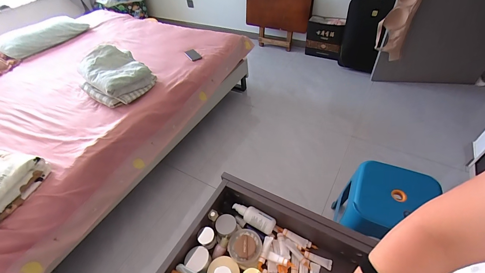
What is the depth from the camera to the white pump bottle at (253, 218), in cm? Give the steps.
Edges: (232, 205), (273, 229)
Physical size across the view ≈ 12.5 cm
Apparent size = √((273 − 232)² + (229 − 205)²) = 48 px
Focal length ≈ 240 px
Depth = focal length × physical size / apparent size = 240 × 12.5 / 48 = 62.5 cm
